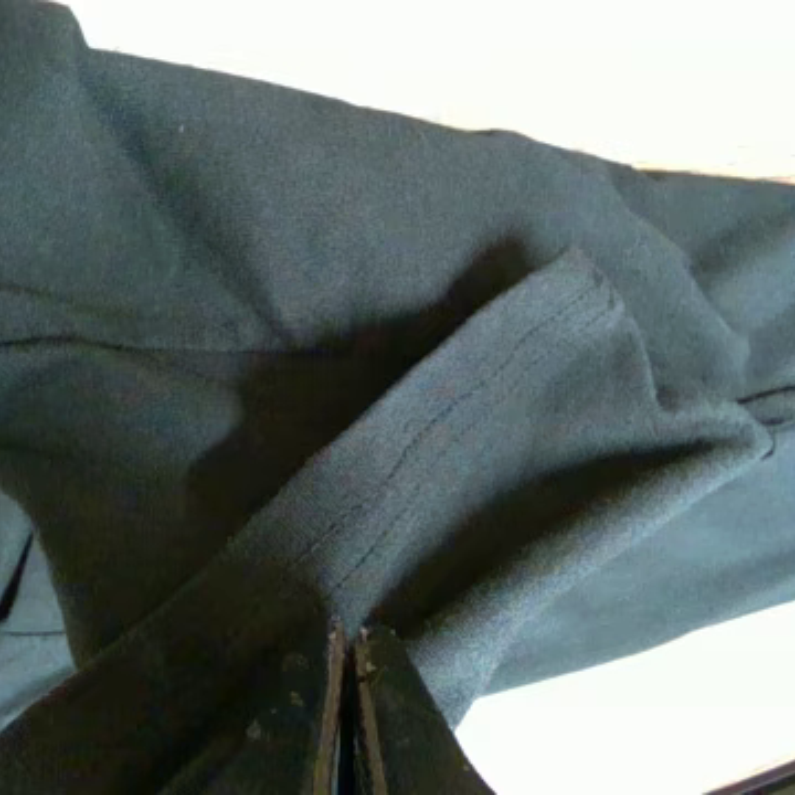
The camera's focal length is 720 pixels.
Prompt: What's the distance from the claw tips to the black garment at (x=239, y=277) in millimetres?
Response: 120 mm.

